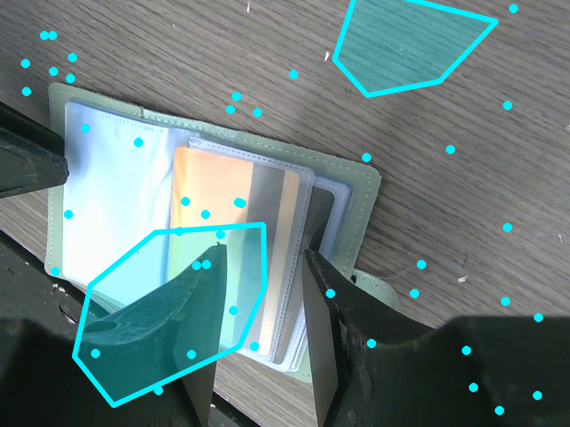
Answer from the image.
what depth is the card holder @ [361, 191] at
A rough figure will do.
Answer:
144 millimetres
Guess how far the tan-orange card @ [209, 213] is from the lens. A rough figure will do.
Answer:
161 millimetres
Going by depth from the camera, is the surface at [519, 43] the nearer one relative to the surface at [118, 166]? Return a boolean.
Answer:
true
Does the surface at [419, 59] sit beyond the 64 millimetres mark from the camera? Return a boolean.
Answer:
true
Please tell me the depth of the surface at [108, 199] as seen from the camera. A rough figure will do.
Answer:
180 millimetres
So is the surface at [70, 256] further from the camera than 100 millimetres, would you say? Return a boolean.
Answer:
true
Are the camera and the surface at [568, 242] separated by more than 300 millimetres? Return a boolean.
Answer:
false
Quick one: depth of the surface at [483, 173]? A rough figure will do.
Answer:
131 millimetres
